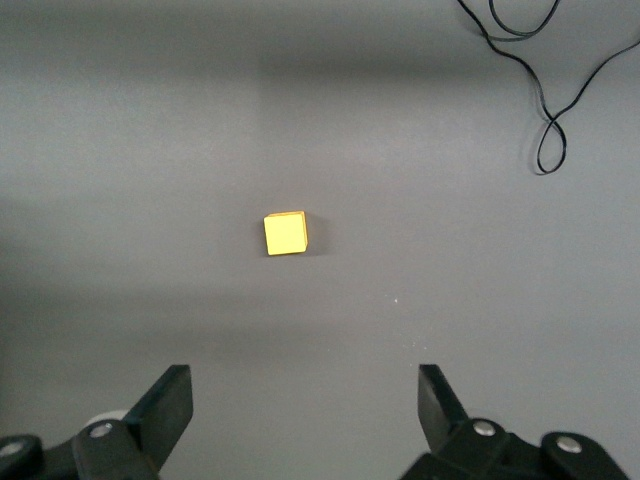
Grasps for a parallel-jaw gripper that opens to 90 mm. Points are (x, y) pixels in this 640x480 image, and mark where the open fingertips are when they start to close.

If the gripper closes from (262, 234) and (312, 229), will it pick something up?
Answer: Yes

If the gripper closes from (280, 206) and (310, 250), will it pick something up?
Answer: Yes

